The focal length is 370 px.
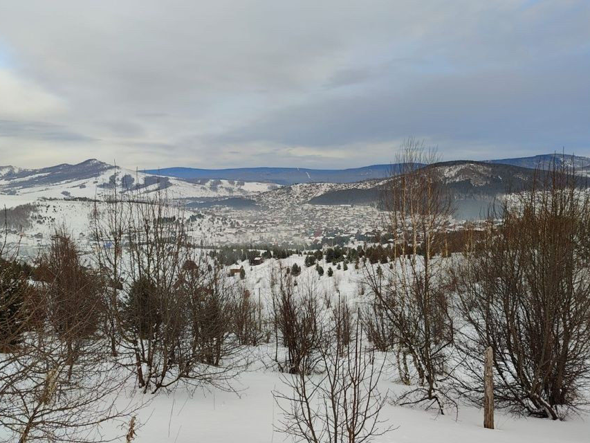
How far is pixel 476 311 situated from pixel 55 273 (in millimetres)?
16438

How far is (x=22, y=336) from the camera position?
17.1 feet

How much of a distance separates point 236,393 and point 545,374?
355 inches

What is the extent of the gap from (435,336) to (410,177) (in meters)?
6.44

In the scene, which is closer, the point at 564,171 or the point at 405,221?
the point at 564,171

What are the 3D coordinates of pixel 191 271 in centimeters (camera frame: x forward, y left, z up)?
(1338, 374, -182)

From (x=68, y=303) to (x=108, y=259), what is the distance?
3.71 metres

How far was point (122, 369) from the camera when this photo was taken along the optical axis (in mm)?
13116

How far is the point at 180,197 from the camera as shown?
15.1m

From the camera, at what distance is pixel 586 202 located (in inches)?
458

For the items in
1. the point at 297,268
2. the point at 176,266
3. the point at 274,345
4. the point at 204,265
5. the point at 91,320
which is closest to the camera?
the point at 91,320

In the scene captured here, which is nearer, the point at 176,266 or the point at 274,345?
the point at 176,266

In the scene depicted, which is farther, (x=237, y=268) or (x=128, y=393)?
(x=237, y=268)

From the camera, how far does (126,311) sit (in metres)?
12.4

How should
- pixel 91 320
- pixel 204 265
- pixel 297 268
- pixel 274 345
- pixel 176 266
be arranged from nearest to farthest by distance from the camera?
pixel 91 320, pixel 176 266, pixel 204 265, pixel 274 345, pixel 297 268

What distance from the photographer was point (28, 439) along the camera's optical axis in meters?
4.54

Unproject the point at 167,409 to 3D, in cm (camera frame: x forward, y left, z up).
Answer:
(961, 332, -489)

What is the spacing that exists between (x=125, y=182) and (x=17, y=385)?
843 centimetres

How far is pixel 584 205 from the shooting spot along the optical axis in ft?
38.8

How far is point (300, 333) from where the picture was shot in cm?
1696

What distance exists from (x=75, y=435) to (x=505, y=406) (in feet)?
38.2

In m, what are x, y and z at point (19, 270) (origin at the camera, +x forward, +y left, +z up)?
(14.34, 10.78, -1.94)

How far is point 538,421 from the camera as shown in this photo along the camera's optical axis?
1044 centimetres
